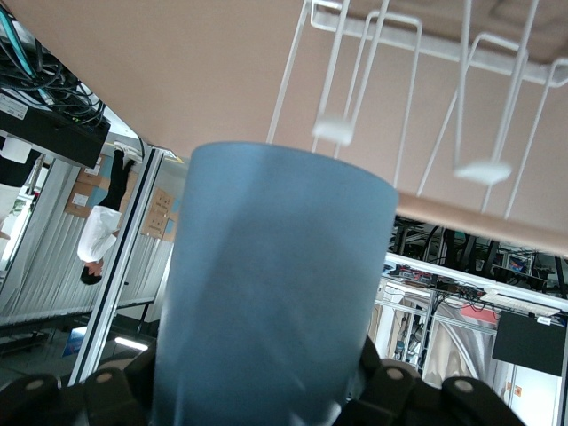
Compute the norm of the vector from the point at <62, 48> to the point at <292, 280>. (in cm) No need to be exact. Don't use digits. fifty-nine centimetres
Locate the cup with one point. <271, 294>
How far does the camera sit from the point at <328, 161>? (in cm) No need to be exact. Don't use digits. ten centimetres
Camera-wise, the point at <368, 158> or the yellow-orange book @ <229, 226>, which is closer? no yellow-orange book in view
